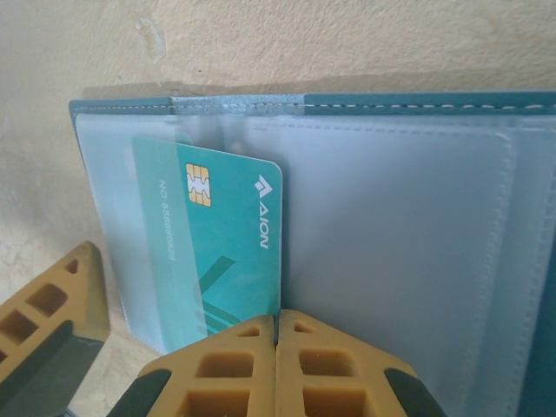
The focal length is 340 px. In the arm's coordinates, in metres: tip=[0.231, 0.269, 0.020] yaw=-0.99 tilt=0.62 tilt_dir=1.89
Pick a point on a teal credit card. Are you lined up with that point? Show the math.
Teal credit card: pixel (211, 203)
Spot straight below the gripper: (292, 316)
Error right in the picture ≈ -0.023 m
Error up in the picture ≈ 0.032 m
Picture right, in the arm's axes = (cos(yaw), sin(yaw)) = (cos(-0.99), sin(-0.99)) = (0.549, -0.836)
Picture up, in the arm's axes = (-sin(yaw), cos(yaw)) = (0.836, 0.549)
Move = error right × picture right + error up × picture up = -0.023 × (0.549, -0.836) + 0.032 × (0.836, 0.549) = (0.014, 0.037) m
Target = tip + move = (0.231, 0.269) + (0.014, 0.037) = (0.245, 0.306) m
Distance to move = √(0.014² + 0.037²) = 0.040 m
Lined up (within 0.02 m)? 0.040 ≥ 0.02, so no
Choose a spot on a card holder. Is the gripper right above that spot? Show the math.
Card holder: pixel (420, 217)
Spot straight below the gripper: (292, 316)
Error right in the picture ≈ 0.032 m
Error up in the picture ≈ 0.038 m
Picture right, in the arm's axes = (cos(yaw), sin(yaw)) = (cos(-0.99), sin(-0.99)) = (0.549, -0.836)
Picture up, in the arm's axes = (-sin(yaw), cos(yaw)) = (0.836, 0.549)
Move = error right × picture right + error up × picture up = 0.032 × (0.549, -0.836) + 0.038 × (0.836, 0.549) = (0.049, -0.006) m
Target = tip + move = (0.231, 0.269) + (0.049, -0.006) = (0.280, 0.263) m
Distance to move = √(0.049² + (-0.006)²) = 0.049 m
Lined up (within 0.02 m)? 0.049 ≥ 0.02, so no
